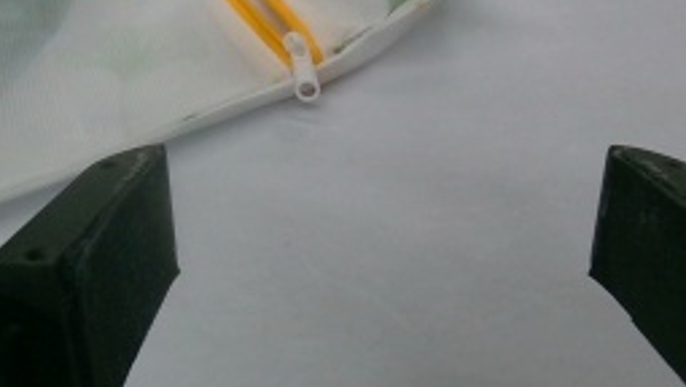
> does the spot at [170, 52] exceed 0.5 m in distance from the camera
no
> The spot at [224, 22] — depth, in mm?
224 mm
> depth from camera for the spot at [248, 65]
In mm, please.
210 mm
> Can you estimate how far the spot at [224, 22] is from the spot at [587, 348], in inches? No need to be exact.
7 in
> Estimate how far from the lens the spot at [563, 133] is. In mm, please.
185 mm
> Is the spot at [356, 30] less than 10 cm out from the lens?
no
